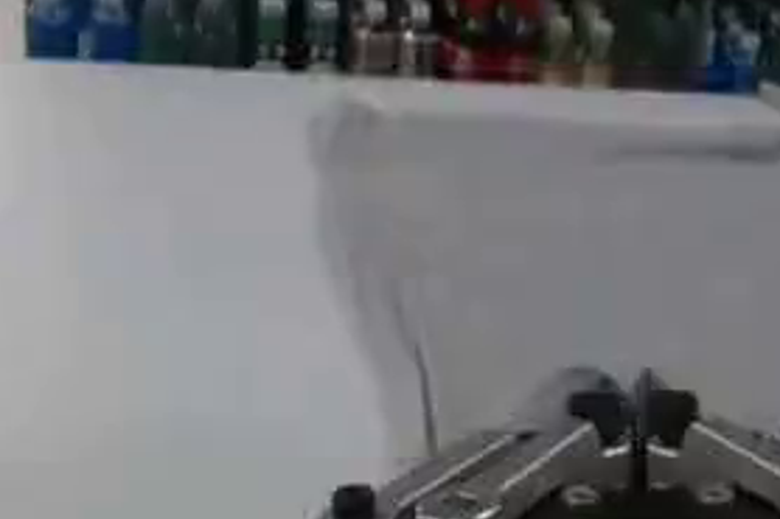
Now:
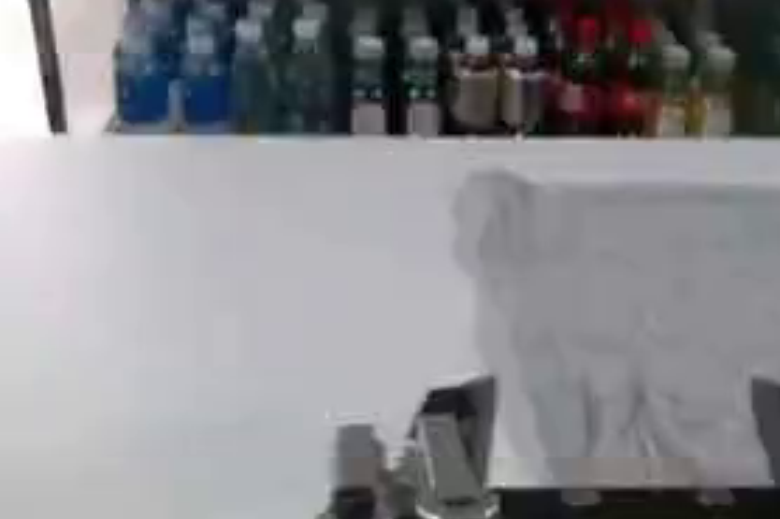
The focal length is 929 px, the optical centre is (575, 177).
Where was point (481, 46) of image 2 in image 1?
[378, 9]
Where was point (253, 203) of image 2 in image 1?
[149, 114]
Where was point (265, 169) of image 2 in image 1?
[159, 90]
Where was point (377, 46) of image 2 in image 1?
[280, 5]
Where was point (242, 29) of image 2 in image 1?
out of view
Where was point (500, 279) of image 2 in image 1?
[341, 175]
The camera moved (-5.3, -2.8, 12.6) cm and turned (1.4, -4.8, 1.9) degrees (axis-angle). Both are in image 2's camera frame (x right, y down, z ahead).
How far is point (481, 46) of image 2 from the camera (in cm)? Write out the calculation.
Same point in image 1: (378, 9)
Lens distortion: small
Without the rotation = (378, 9) rotated by (-1.4, 4.8, -1.9) degrees = (454, 40)
Disparity in x = 454 − 481 = -27 px
Pixels from centre = 454 − 575 = -121 px
Depth = (focal length × move right − pixels from centre × move ahead) ÷ disparity = (929 × (-5.3) − (-121) × 12.6) ÷ (-27) = (-4923.7 − (-1524.6)) ÷ (-27) = -3399.1 ÷ (-27) = 125.9 cm
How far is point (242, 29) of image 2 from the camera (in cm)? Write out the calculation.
Same point in image 1: out of view, so can't triangulate
Depth by eye ≈ 117.0 cm
